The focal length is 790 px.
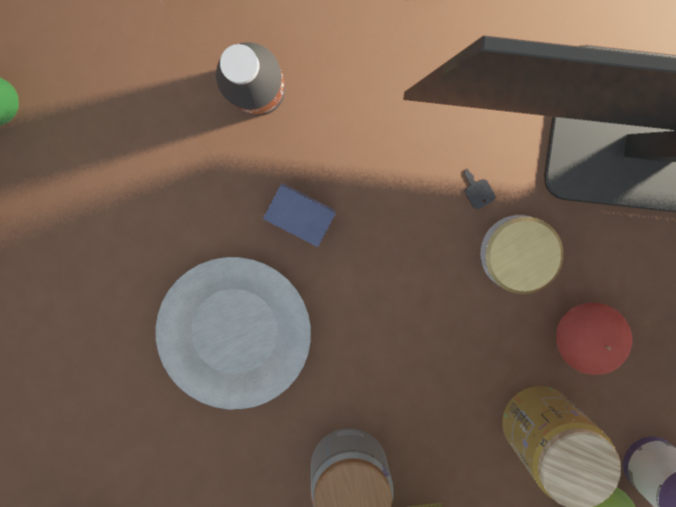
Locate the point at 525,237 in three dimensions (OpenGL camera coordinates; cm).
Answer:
(20.3, 1.7, -85.4)

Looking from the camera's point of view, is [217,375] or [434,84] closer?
[434,84]

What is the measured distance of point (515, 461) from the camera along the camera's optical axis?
921 millimetres

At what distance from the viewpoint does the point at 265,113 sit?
836 millimetres

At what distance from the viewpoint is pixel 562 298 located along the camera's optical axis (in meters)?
0.899

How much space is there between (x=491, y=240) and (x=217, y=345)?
12.89 inches

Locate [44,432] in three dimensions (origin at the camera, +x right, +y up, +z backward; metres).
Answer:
(-0.338, -0.206, -0.898)

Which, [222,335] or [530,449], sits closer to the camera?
[530,449]

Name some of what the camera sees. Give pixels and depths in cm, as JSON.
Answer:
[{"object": "key", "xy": [478, 191], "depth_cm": 87.8}, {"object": "block", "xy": [299, 215], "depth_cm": 82.1}, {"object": "can", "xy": [522, 253], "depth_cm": 85.6}]

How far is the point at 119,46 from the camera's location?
849 mm

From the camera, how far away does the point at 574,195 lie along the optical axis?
2.872 feet

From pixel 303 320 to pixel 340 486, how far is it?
0.182 metres

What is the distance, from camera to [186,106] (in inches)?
33.82

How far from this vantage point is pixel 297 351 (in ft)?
2.894

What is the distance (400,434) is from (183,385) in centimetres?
25.6

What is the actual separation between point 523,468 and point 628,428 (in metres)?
0.129

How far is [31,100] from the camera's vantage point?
853mm

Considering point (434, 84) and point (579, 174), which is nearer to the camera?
point (434, 84)
